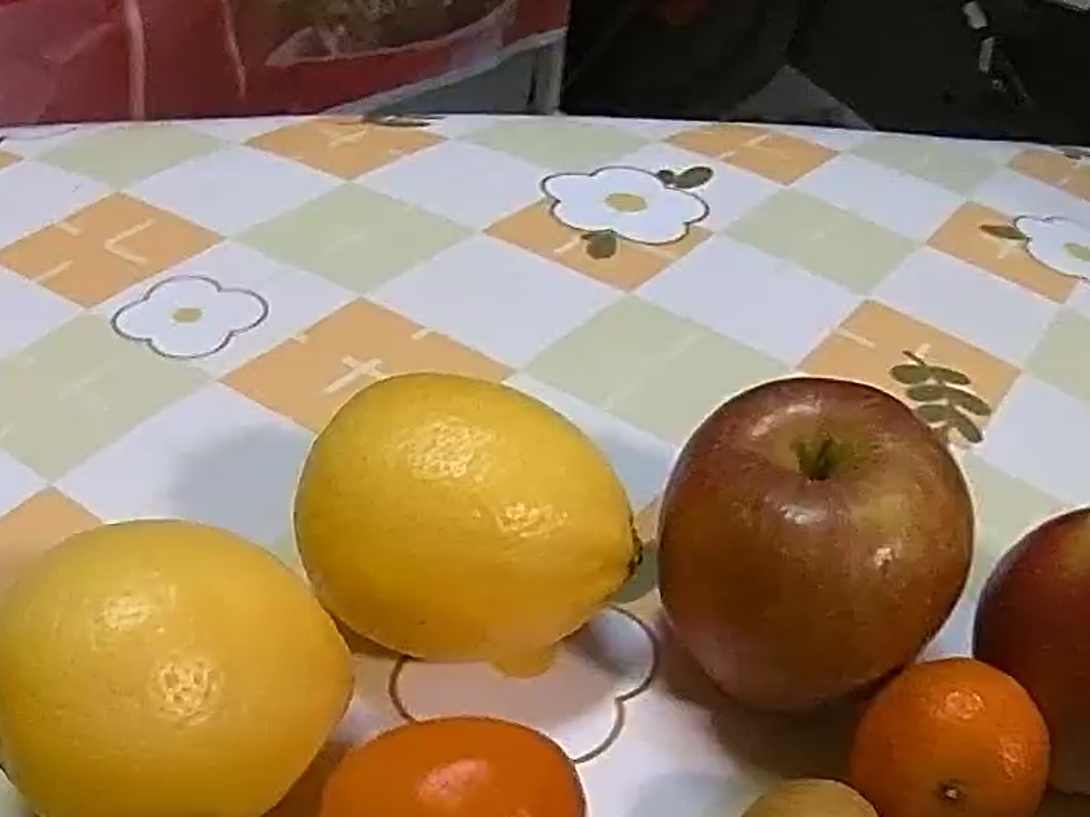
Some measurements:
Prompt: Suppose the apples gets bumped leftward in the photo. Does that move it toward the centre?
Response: yes

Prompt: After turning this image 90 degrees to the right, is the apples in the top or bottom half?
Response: bottom

